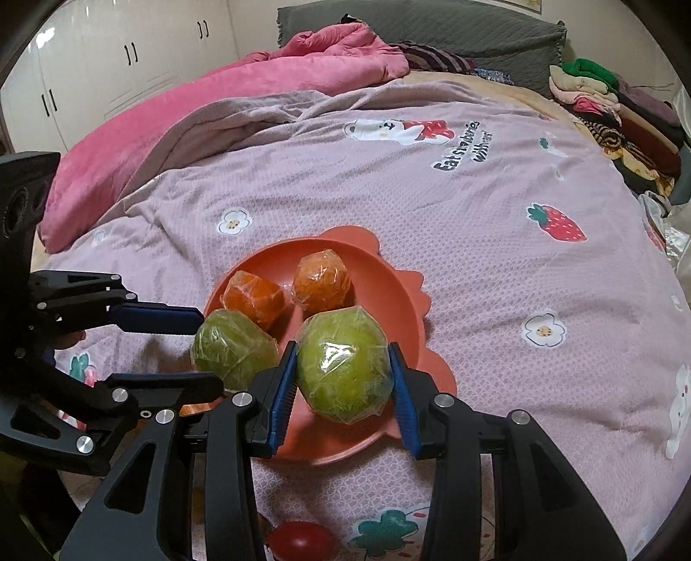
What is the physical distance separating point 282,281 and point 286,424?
121 mm

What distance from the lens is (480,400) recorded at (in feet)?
0.389

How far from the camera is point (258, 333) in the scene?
0.135 meters

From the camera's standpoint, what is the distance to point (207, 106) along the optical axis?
289mm

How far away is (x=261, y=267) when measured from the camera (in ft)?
0.630

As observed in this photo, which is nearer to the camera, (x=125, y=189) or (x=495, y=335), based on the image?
(x=495, y=335)

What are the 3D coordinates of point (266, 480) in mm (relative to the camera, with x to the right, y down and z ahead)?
(-41, 106, 110)

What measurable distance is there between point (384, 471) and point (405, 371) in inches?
2.35

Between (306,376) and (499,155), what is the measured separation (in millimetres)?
377

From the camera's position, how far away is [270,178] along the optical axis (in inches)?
10.61

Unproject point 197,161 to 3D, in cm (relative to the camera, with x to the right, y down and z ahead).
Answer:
(-22.6, -19.1, 33.5)

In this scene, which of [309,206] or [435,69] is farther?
[435,69]

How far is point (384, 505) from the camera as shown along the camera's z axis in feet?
0.310

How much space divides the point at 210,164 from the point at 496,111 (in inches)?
24.02

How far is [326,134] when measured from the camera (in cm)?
34.4

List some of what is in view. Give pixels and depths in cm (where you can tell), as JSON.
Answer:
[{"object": "paler green fruit", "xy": [343, 367], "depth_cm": 9.3}, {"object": "red fruit", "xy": [301, 540]}]

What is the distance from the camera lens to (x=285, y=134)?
36.5 cm

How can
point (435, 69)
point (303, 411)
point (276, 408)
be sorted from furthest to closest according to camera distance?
point (435, 69)
point (303, 411)
point (276, 408)
